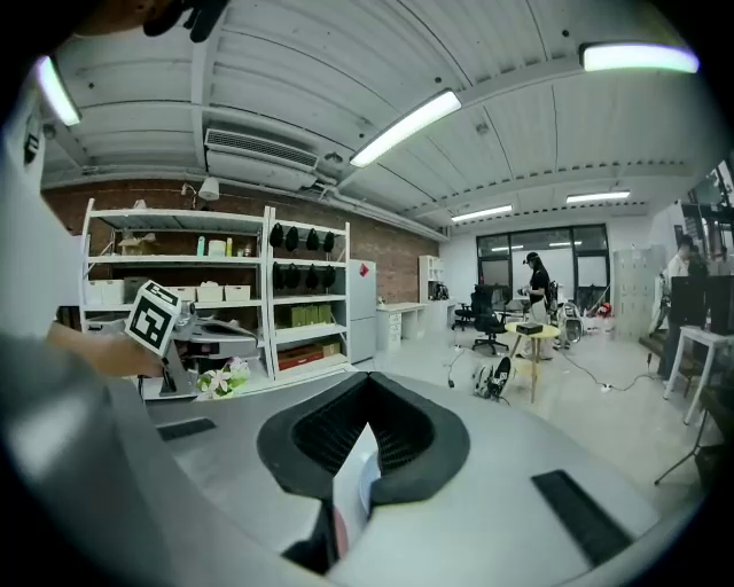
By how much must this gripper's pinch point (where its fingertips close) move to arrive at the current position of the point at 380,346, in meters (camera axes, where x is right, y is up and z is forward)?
(0.238, -1.034, 2.975)

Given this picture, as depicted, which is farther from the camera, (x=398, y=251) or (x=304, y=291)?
(x=398, y=251)

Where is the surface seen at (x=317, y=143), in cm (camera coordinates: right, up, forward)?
(-62.4, 177.7, 176.1)

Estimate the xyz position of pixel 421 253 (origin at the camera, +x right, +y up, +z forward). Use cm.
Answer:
(151.3, 93.5, 473.5)

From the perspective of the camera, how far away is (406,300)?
14.047 feet

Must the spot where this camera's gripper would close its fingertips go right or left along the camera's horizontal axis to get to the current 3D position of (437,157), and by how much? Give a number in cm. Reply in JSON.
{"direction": "right", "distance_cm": 98.2}

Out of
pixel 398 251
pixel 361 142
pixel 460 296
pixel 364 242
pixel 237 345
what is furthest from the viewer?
pixel 460 296

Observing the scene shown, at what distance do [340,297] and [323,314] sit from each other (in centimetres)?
36.7

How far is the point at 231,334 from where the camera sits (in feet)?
0.776

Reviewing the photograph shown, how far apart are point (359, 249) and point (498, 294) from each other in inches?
157.26

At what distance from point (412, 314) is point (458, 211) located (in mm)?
2755

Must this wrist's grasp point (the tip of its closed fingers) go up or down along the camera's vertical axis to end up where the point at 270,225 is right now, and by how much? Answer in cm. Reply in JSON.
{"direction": "up", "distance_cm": 71.2}

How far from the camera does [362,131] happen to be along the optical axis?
5.288 ft

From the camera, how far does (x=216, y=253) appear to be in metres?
1.474

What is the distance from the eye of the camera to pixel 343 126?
5.010ft

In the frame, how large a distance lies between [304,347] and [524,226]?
572.0 centimetres

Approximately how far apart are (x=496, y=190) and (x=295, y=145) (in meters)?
3.237

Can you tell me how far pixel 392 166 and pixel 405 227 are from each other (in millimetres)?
1841

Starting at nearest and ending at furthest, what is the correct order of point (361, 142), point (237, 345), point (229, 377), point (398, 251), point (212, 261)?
point (237, 345), point (229, 377), point (212, 261), point (361, 142), point (398, 251)

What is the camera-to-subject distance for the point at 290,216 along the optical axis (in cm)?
247.7

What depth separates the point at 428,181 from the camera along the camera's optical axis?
267.4 centimetres

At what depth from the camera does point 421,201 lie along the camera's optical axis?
134.48 inches

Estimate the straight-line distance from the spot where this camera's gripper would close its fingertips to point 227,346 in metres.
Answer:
0.234

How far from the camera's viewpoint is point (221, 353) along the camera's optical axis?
0.209 meters

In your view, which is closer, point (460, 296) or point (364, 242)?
point (364, 242)

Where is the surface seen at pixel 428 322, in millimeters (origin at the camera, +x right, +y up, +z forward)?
(1526, -892, 4203)
